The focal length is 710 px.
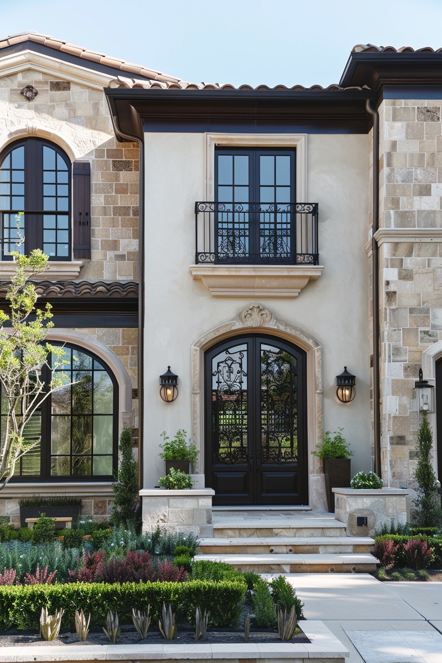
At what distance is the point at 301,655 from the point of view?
5535 millimetres

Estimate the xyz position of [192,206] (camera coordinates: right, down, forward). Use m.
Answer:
(-0.48, -2.10, 12.02)

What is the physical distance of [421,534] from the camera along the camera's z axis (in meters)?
9.70

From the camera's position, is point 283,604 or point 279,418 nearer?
point 283,604

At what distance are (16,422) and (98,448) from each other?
3758 millimetres

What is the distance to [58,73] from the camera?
1350 cm

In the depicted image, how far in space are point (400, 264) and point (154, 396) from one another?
4477mm

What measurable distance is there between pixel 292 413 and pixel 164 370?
2.31 meters

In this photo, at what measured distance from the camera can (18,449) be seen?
8953 millimetres

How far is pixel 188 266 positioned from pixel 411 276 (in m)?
3.63

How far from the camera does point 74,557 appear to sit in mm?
8102

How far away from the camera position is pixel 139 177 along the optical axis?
12305 millimetres

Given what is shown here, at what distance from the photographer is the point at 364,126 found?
12242mm

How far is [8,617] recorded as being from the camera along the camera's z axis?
6227 millimetres

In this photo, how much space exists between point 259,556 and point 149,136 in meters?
7.07

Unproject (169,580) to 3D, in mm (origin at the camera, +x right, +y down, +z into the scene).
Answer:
(-493, 2386, 6805)

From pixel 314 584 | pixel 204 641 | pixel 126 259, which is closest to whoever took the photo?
pixel 204 641

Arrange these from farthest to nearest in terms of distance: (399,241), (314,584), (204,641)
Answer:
(399,241), (314,584), (204,641)

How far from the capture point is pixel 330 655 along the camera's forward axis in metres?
5.54

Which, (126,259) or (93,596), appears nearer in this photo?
(93,596)

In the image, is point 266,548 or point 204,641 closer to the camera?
point 204,641

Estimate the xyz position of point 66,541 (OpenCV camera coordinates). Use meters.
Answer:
(-2.26, 3.07, 10.41)

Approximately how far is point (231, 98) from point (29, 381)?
18.8ft
